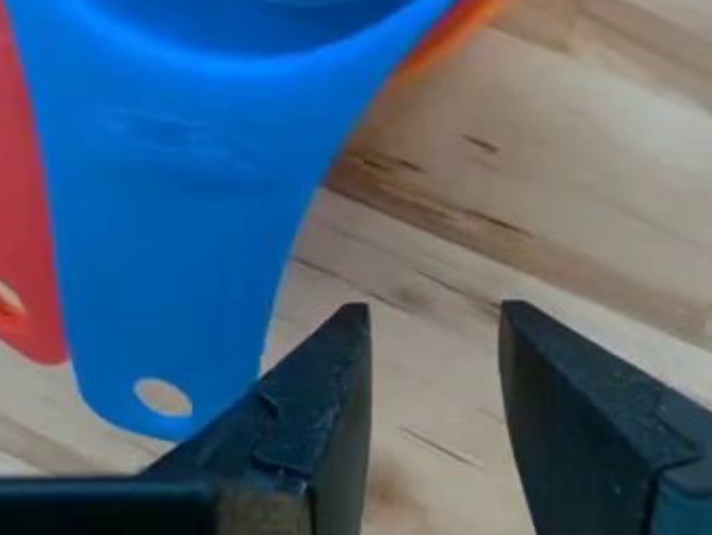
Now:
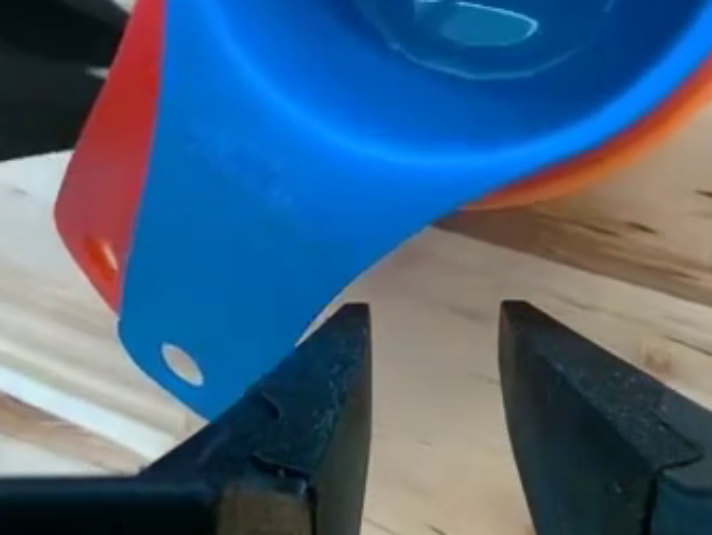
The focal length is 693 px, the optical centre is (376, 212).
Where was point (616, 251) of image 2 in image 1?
[387, 186]
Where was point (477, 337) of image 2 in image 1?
hidden
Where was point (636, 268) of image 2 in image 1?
[402, 204]
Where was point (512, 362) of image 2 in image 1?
on the gripper
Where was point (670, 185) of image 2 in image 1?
[441, 127]
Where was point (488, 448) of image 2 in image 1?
hidden
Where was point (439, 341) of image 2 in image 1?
hidden
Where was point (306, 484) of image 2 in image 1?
on the gripper
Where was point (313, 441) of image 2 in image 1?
on the gripper
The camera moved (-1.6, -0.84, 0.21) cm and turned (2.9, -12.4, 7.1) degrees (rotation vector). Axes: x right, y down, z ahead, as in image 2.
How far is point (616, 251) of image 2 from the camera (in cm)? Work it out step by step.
Match in image 1: (387, 186)
Lens distortion: small
Without the rotation = (387, 186) rotated by (-2.9, 12.4, -7.1) degrees = (538, 210)
Parallax in x = 538 - 616 = -78 px
Pixels from centre = 538 - 376 = 162 px
Depth = (focal length * move right - pixels from centre * move ahead) / parallax = (693 * (-1.6) - 162 * 0.21) / (-78) = (-1108.8 - 34.02) / (-78) = -1142.82 / (-78) = 14.7 cm
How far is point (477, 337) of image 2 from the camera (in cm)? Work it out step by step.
Match in image 1: hidden, so can't triangulate
Depth by eye: about 15.6 cm
